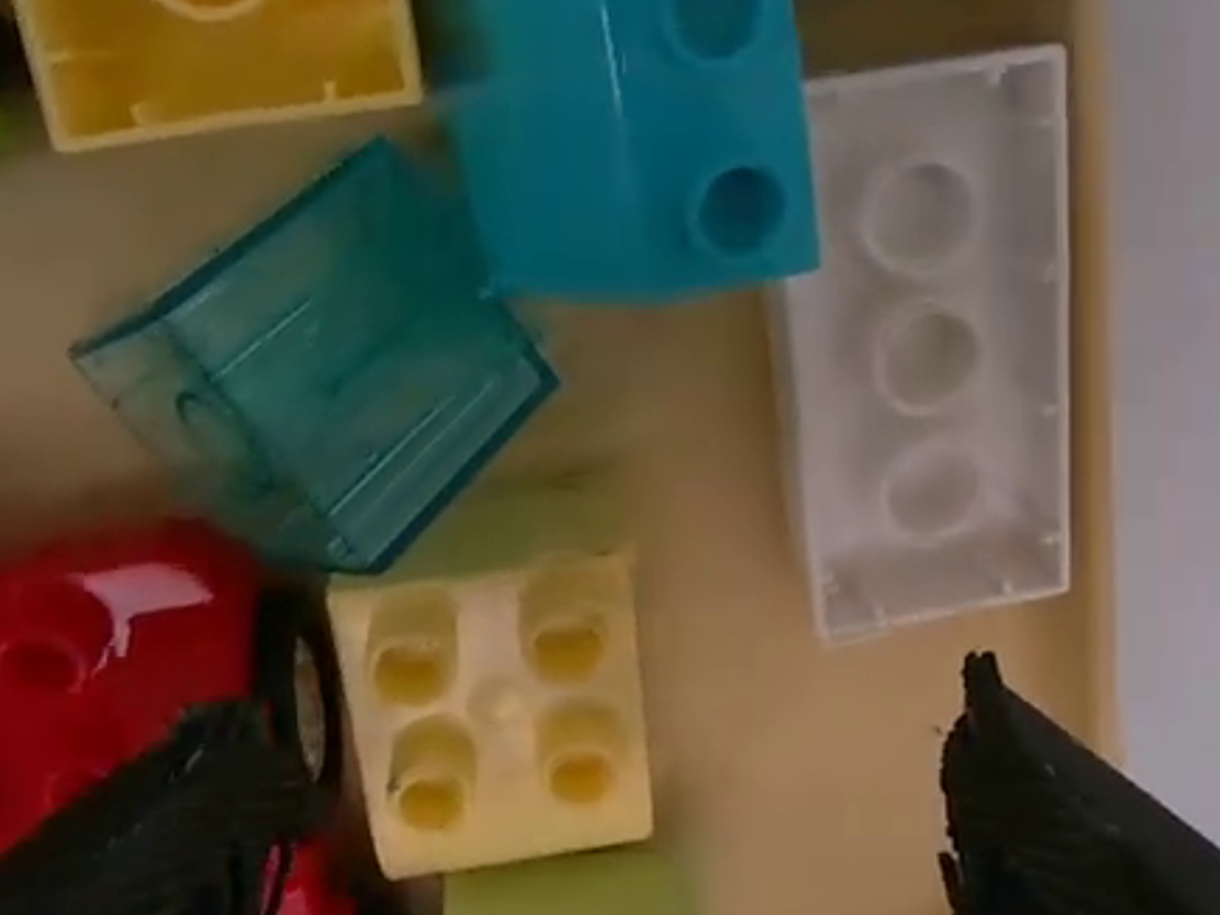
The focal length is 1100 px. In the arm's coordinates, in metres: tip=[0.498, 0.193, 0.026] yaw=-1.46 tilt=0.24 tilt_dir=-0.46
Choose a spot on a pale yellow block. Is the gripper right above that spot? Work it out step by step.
Pale yellow block: pixel (495, 649)
Spot straight below the gripper: (574, 608)
Error right in the picture ≈ -0.009 m
Error up in the picture ≈ -0.004 m
Picture right, in the arm's axes = (cos(yaw), sin(yaw)) = (cos(-1.46), sin(-1.46)) = (0.111, -0.994)
Picture up, in the arm's axes = (-sin(yaw), cos(yaw)) = (0.994, 0.111)
Move = error right × picture right + error up × picture up = -0.009 × (0.111, -0.994) + (-0.004) × (0.994, 0.111) = (-0.005, 0.009) m
New position = tip + move = (0.498, 0.193) + (-0.005, 0.009) = (0.493, 0.202) m
Length of the move = √((-0.005)² + 0.009²) = 0.010 m
Lined up (within 0.02 m)? 0.010 < 0.02, so yes
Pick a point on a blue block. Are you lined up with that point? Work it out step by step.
Blue block: pixel (332, 371)
Spot straight below the gripper: (574, 608)
Error right in the picture ≈ -0.024 m
Error up in the picture ≈ 0.030 m
Picture right, in the arm's axes = (cos(yaw), sin(yaw)) = (cos(-1.46), sin(-1.46)) = (0.111, -0.994)
Picture up, in the arm's axes = (-sin(yaw), cos(yaw)) = (0.994, 0.111)
Move = error right × picture right + error up × picture up = -0.024 × (0.111, -0.994) + 0.030 × (0.994, 0.111) = (0.027, 0.027) m
New position = tip + move = (0.498, 0.193) + (0.027, 0.027) = (0.525, 0.220) m
Length of the move = √(0.027² + 0.027²) = 0.038 m
Lined up (within 0.02 m)? 0.038 ≥ 0.02, so no
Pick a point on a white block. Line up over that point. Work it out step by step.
White block: pixel (924, 349)
Spot straight below the gripper: (574, 608)
Error right in the picture ≈ 0.040 m
Error up in the picture ≈ 0.027 m
Picture right, in the arm's axes = (cos(yaw), sin(yaw)) = (cos(-1.46), sin(-1.46)) = (0.111, -0.994)
Picture up, in the arm's axes = (-sin(yaw), cos(yaw)) = (0.994, 0.111)
Move = error right × picture right + error up × picture up = 0.040 × (0.111, -0.994) + 0.027 × (0.994, 0.111) = (0.031, -0.037) m
New position = tip + move = (0.498, 0.193) + (0.031, -0.037) = (0.529, 0.156) m
Length of the move = √(0.031² + (-0.037)²) = 0.048 m
Lined up before the move (within 0.02 m)? 0.048 ≥ 0.02, so no
